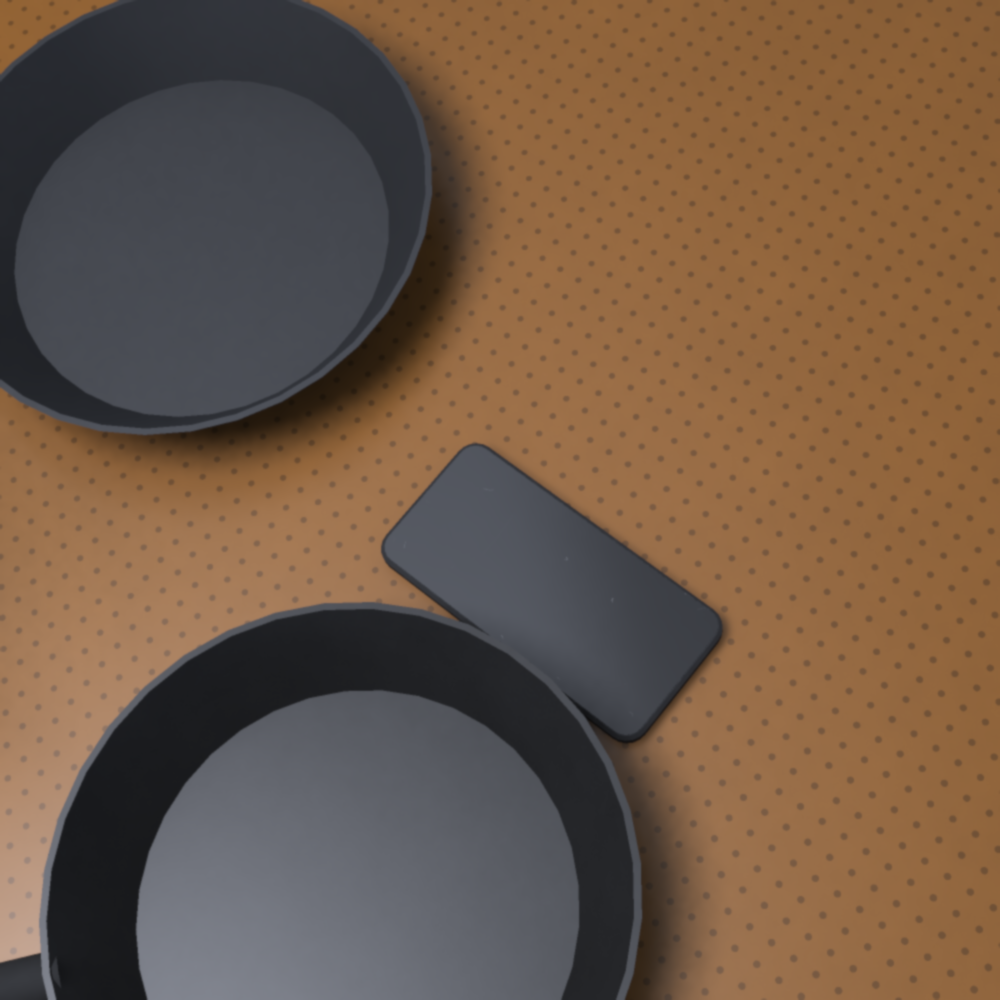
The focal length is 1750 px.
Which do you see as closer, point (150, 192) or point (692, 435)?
point (692, 435)

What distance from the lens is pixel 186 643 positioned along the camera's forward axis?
77.9 centimetres

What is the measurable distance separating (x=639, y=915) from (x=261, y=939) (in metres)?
0.16

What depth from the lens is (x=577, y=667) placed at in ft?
2.45

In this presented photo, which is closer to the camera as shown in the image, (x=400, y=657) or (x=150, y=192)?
(x=400, y=657)

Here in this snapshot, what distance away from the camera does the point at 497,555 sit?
0.77 metres

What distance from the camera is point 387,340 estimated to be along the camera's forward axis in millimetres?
824

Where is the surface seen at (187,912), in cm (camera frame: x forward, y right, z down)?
(73.1, -13.1, 17.2)

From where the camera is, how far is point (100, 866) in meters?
0.72

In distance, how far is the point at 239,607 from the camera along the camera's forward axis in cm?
78.3

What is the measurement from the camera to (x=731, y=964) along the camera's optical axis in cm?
70.3

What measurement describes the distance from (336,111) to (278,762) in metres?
0.33

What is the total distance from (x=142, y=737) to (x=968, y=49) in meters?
0.51

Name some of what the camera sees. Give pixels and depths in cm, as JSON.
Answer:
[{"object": "phone", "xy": [553, 590], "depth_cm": 76.1}]

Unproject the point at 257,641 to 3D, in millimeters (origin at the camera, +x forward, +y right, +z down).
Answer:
(735, -102, 59)

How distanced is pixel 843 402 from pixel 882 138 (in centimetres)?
14.0

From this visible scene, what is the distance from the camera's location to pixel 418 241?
0.79m
